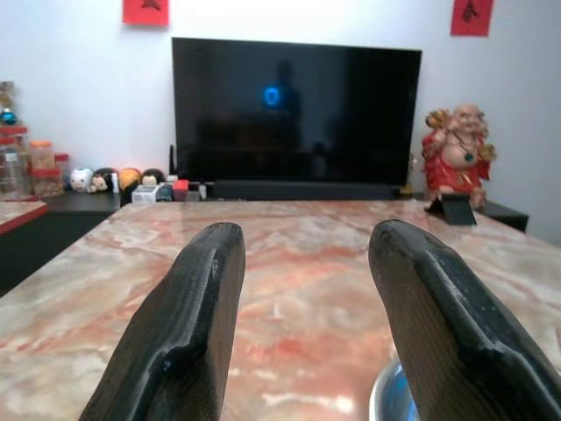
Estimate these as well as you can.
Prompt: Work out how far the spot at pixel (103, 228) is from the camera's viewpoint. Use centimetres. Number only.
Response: 70.2

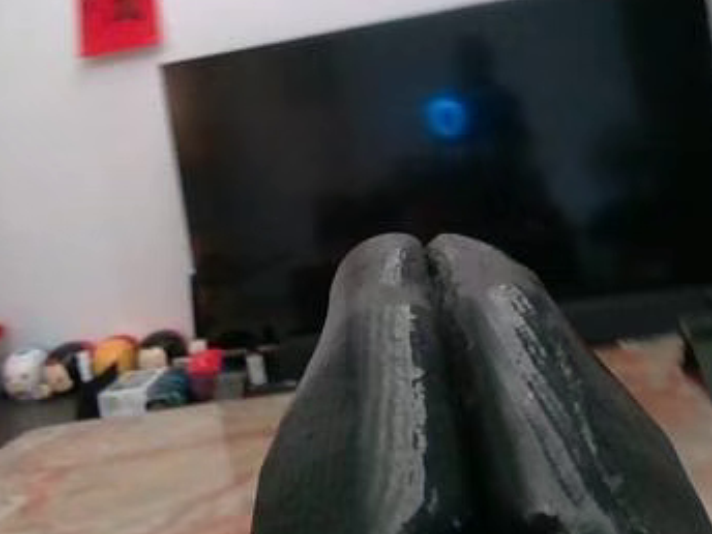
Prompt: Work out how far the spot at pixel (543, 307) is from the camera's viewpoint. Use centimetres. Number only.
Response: 7.9

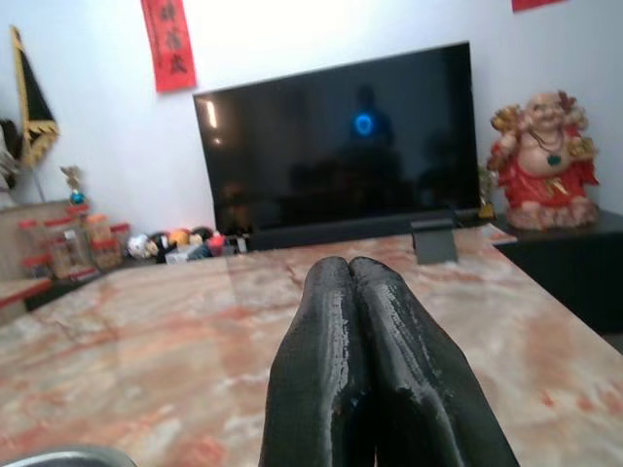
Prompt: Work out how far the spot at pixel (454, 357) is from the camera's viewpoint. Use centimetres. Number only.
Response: 6.6

